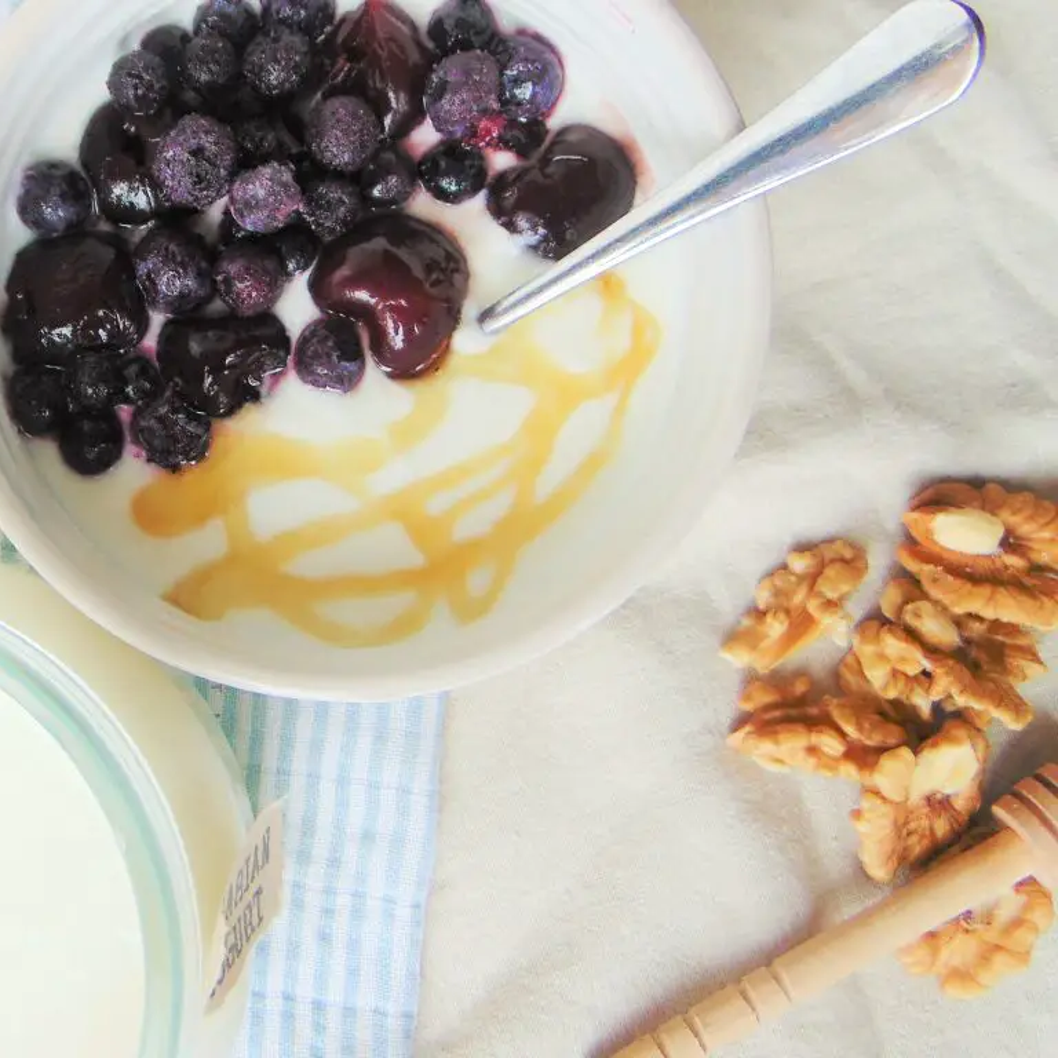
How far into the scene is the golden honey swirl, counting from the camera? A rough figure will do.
The golden honey swirl sits about 0.30 m away.
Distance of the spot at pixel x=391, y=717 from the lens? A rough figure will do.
0.35 m from the camera.
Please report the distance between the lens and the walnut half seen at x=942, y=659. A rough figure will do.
Somewhere near 0.35 m.
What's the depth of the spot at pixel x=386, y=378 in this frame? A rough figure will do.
It's 0.30 m away.
